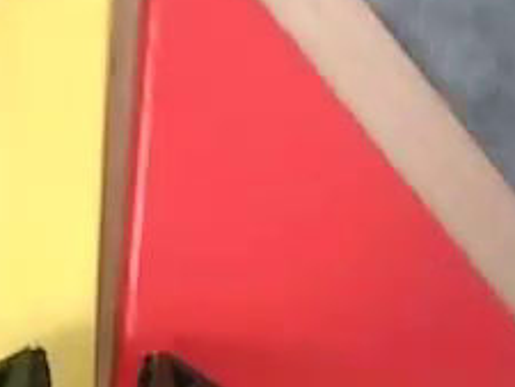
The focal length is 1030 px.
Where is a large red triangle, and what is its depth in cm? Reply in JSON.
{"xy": [291, 266], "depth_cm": 13.3}
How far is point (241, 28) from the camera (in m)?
0.13
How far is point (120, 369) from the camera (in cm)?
13.4
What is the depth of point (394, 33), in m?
0.14
